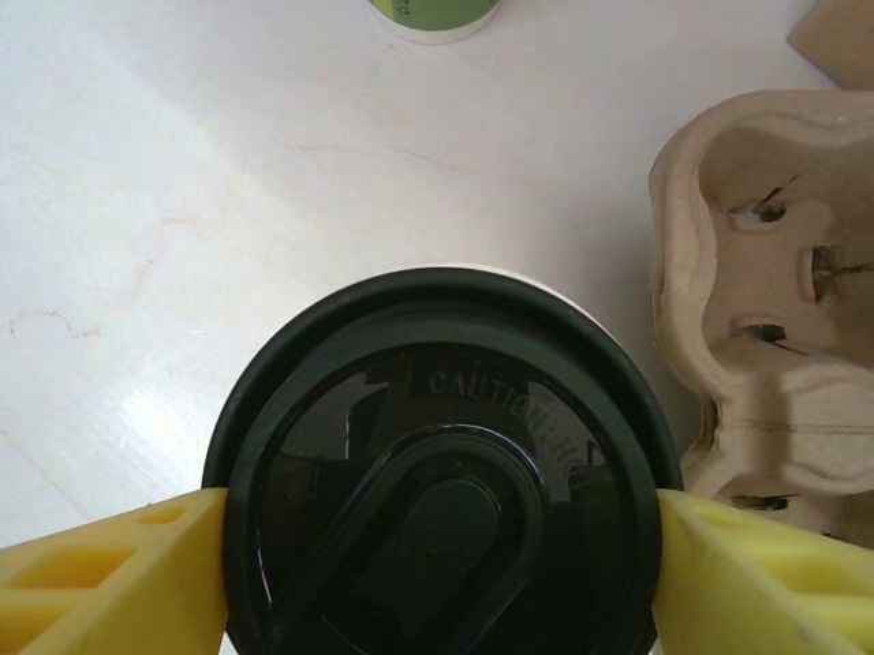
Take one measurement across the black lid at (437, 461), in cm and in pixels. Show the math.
True span ≈ 8.1 cm
Edge pixels: (206, 462), (675, 460)
Apparent span = √((675 − 206)² + (462 − 460)²) = 469 px
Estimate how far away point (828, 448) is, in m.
0.160
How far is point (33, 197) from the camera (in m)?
0.219
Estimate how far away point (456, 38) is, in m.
0.222
